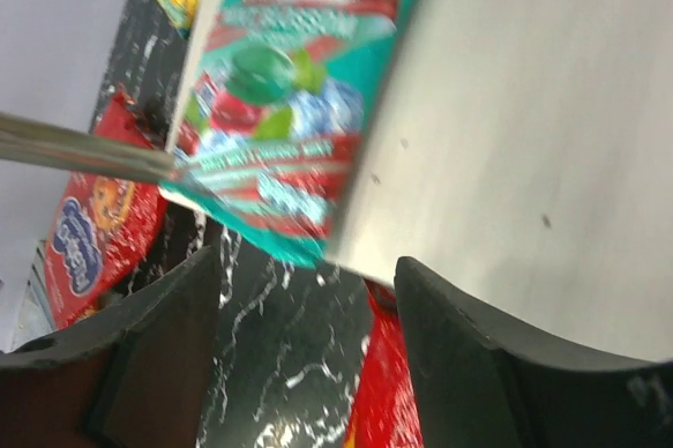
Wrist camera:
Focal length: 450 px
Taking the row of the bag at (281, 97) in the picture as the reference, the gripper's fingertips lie below it.
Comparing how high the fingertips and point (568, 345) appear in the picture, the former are higher.
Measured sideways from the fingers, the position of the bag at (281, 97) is 11 mm left.
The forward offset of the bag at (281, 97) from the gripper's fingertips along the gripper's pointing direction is 99 mm.
